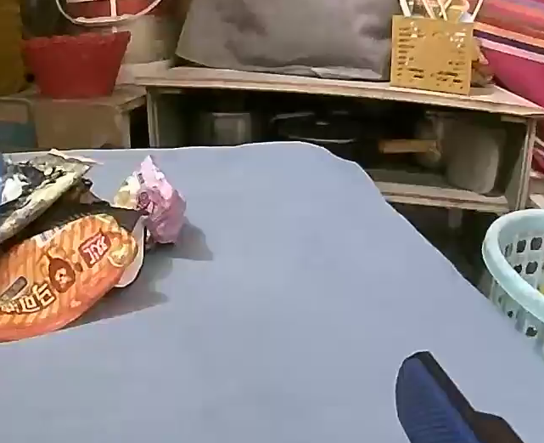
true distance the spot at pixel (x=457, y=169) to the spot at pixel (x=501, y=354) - 80 centimeters
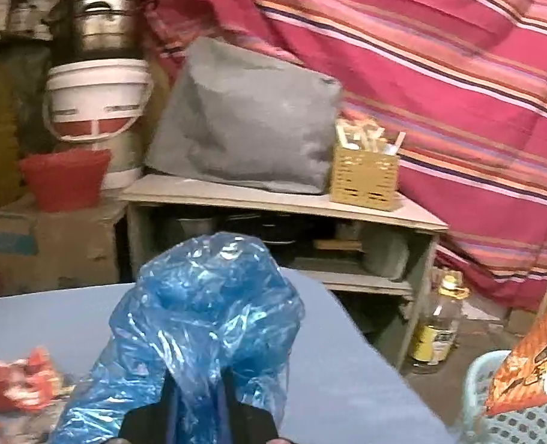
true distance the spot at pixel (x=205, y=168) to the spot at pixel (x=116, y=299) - 55 centimeters
